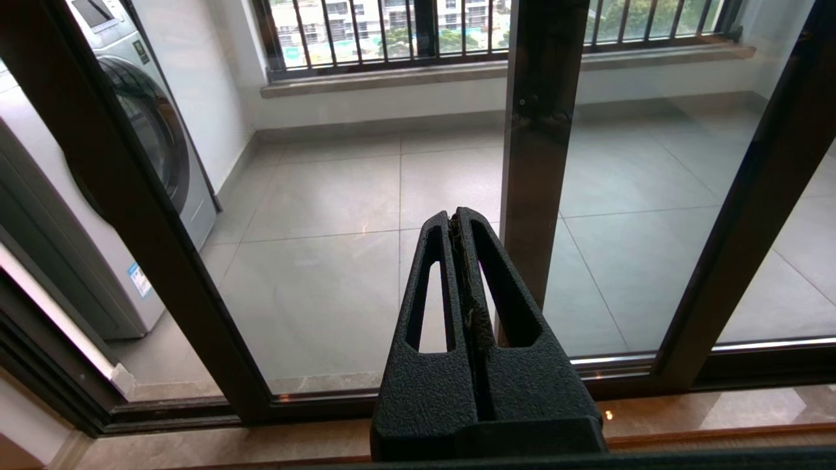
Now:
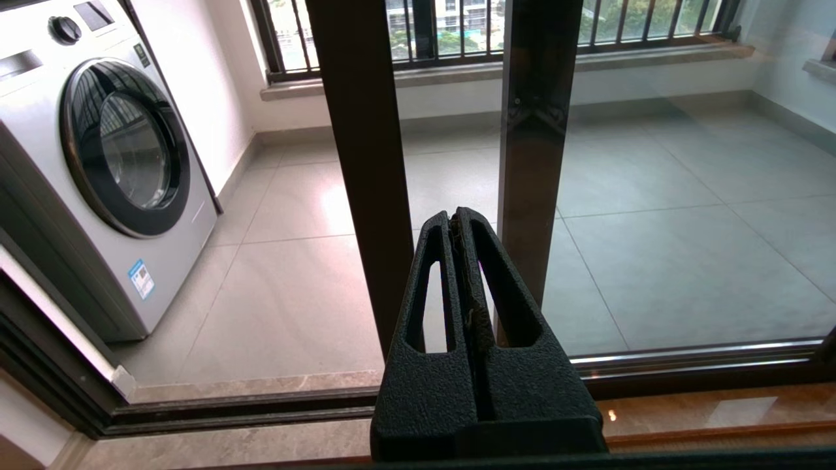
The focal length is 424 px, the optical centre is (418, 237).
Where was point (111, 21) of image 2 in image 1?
[110, 17]
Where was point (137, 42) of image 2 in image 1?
[136, 38]
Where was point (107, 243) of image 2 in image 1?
[106, 241]
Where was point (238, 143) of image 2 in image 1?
[237, 140]
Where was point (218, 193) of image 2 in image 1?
[217, 191]
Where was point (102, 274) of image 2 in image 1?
[101, 272]
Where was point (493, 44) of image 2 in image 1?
[494, 42]
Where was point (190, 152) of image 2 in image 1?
[189, 150]
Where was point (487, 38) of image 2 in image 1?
[488, 36]
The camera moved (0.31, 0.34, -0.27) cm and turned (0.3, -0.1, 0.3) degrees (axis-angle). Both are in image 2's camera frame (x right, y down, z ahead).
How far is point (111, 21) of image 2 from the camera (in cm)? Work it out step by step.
Same point in image 1: (110, 17)
Lens distortion: small
Corrected for the turn = (110, 17) rotated by (-0.3, 0.1, -0.3) degrees = (111, 22)
Shift in y = 22 - 21 = 1 px, too small to triangulate
Depth by eye ≈ 108.3 cm
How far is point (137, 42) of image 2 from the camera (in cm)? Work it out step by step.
Same point in image 1: (136, 38)
Lens distortion: small
Corrected for the turn = (136, 38) rotated by (-0.3, 0.1, -0.3) degrees = (137, 42)
Shift in x = 137 - 137 = 0 px, too small to triangulate
Depth by eye ≈ 116.9 cm
